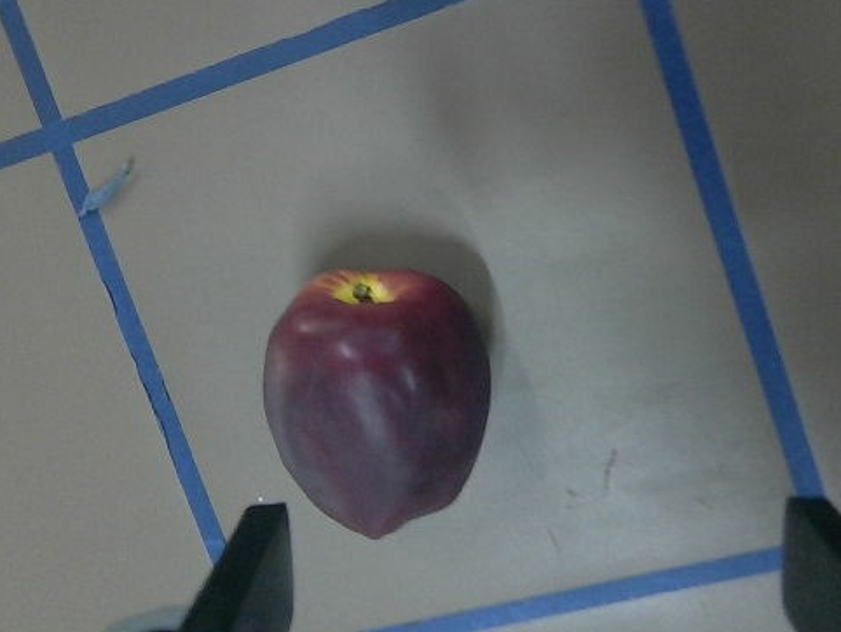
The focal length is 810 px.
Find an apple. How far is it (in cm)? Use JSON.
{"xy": [377, 374], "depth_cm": 24.7}
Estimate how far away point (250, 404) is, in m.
0.326
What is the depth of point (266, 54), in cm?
29.8
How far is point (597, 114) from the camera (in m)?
0.287
